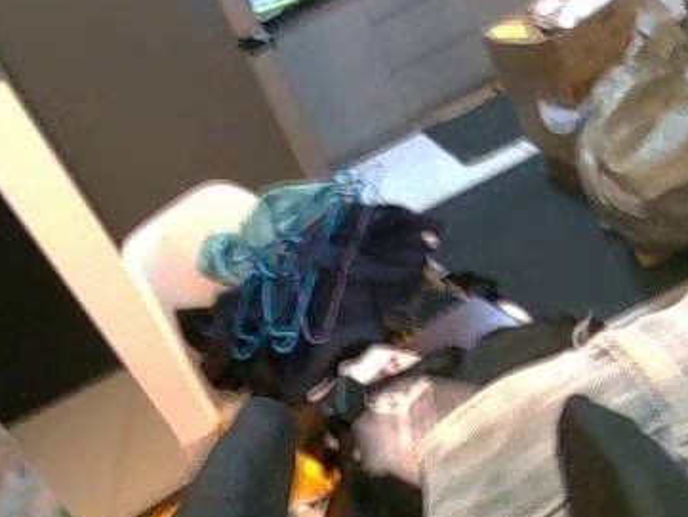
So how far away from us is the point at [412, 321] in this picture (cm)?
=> 104.4 cm
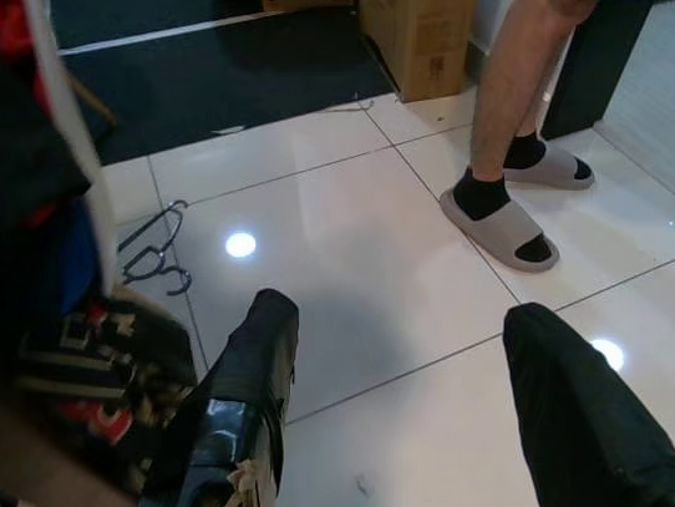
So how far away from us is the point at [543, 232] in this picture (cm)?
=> 109.8 cm
